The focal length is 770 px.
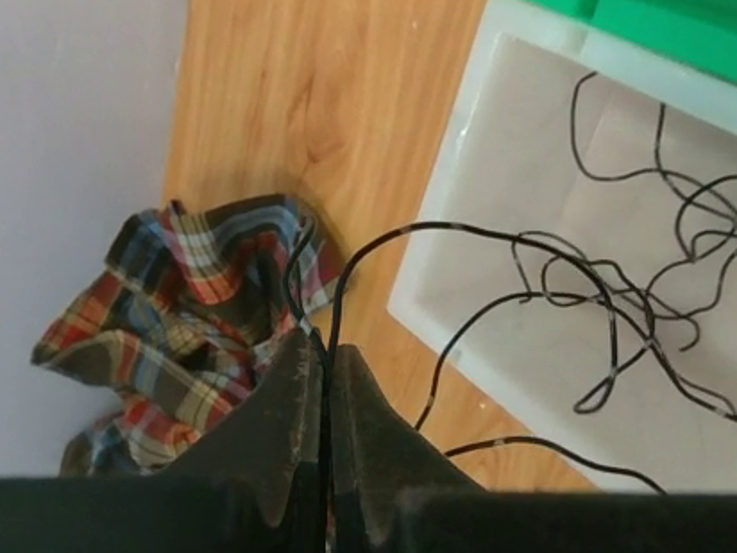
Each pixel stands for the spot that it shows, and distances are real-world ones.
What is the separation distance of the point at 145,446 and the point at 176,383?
1.93 inches

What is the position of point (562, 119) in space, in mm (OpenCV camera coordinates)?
(68, -56, 276)

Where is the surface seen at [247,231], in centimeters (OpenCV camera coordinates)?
(-7.1, -2.6, 44.8)

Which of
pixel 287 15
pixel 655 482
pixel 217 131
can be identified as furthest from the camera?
pixel 217 131

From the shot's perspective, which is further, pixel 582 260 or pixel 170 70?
pixel 170 70

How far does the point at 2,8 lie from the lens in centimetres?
43.1

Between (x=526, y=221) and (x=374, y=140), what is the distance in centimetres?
12.1

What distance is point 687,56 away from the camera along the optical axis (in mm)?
196

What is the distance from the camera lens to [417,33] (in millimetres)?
364

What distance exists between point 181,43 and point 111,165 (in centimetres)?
9.7

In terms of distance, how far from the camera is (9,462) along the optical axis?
0.602 metres

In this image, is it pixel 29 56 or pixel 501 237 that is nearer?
pixel 501 237

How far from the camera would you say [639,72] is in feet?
0.682

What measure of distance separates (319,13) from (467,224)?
0.631ft

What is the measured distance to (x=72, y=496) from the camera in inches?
1.34

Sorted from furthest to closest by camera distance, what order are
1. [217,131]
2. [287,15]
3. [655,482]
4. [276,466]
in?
[217,131] → [287,15] → [655,482] → [276,466]

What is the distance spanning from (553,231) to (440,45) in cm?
10.6

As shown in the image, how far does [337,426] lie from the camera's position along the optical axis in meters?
0.099

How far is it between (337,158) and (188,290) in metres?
0.138

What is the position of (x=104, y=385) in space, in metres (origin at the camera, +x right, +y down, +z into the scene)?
(-0.200, 0.082, 0.577)

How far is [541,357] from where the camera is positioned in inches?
10.77

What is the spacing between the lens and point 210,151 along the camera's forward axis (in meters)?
0.507
